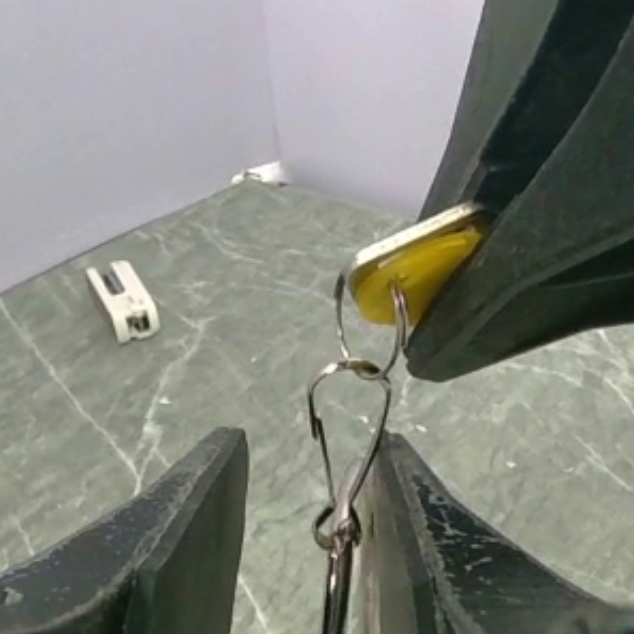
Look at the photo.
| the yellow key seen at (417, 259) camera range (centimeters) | 11.4 |
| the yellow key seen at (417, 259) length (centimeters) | 2.0 |
